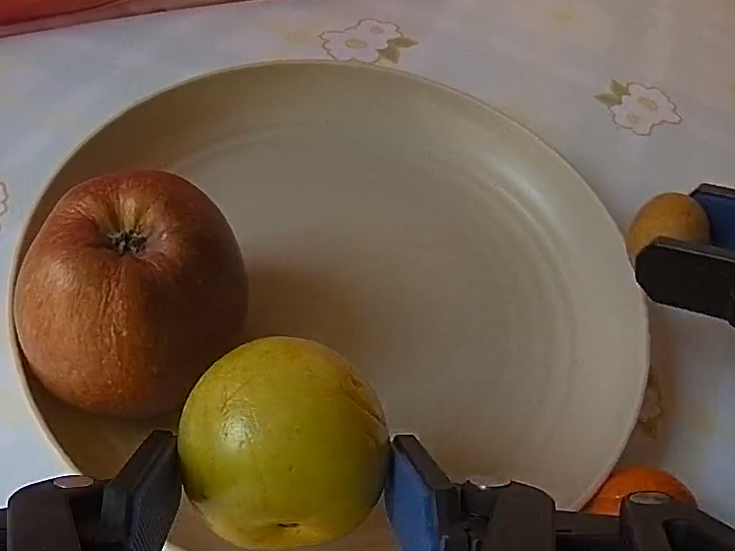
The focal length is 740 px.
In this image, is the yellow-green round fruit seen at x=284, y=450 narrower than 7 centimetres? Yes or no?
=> Yes.
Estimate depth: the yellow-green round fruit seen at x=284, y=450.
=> Looks like 13.0 centimetres.
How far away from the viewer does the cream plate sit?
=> Maybe 25.2 centimetres.
